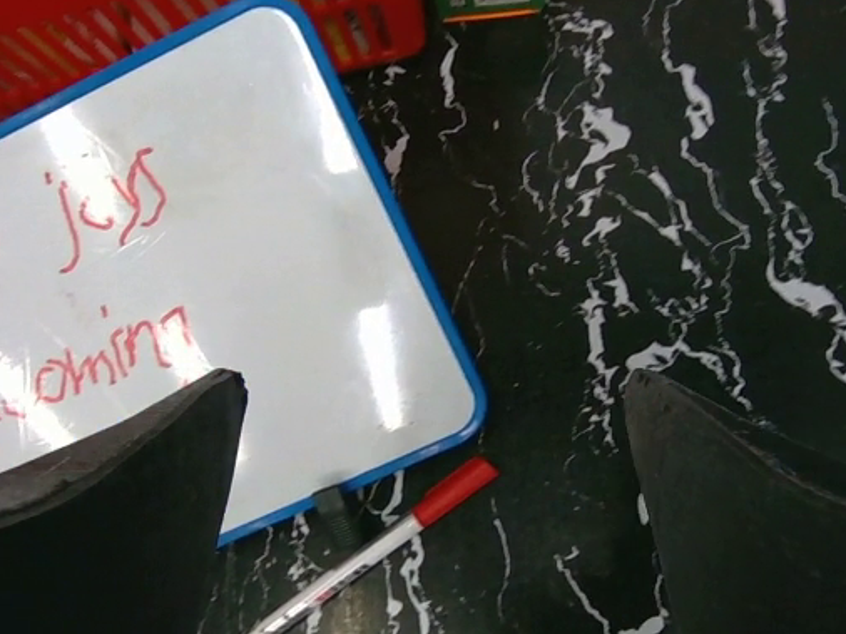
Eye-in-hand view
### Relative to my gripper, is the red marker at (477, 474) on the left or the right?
right

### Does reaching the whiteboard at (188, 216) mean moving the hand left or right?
left

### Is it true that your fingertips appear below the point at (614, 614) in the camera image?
no

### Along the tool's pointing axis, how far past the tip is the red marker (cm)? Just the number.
5.7

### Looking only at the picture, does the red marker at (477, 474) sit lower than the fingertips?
yes

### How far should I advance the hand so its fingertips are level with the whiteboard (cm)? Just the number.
12.9

